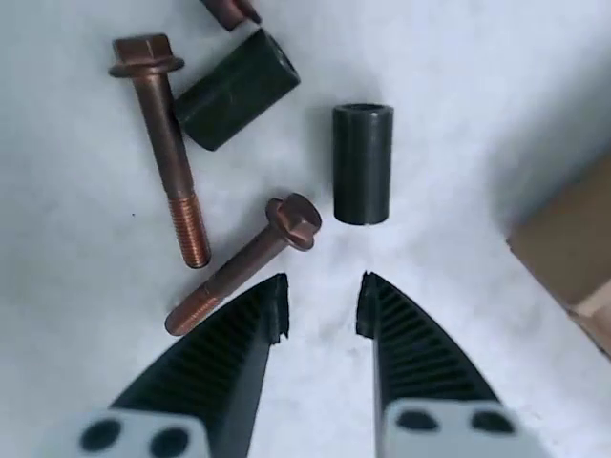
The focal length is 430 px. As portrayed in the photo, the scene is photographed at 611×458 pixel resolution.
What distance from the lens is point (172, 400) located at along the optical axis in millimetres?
84

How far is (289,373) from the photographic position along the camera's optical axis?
0.17 m

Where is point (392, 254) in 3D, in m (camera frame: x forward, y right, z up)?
(0.152, 0.028, -0.009)

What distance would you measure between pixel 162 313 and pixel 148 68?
0.09 metres

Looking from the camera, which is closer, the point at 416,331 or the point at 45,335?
the point at 416,331

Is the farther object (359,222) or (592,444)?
(592,444)

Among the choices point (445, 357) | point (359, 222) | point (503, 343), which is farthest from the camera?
point (503, 343)

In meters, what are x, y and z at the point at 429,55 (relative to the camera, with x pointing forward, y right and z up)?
(0.127, 0.034, 0.051)

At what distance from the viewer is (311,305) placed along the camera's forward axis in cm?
16.1

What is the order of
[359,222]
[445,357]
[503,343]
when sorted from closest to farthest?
1. [445,357]
2. [359,222]
3. [503,343]

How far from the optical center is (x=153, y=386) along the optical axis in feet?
0.28

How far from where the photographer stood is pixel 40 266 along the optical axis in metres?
0.16

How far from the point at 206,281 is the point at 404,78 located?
0.09m

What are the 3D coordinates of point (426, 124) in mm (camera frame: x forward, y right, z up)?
(135, 35, 33)

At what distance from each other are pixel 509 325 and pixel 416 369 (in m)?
0.09

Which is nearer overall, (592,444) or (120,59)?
(120,59)

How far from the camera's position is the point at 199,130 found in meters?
0.12

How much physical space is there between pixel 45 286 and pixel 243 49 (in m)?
0.12

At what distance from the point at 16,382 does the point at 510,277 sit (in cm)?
19.9

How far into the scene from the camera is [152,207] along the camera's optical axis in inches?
5.79

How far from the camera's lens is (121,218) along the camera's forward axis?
0.488ft

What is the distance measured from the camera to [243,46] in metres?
0.12

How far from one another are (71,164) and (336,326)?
10.8 centimetres
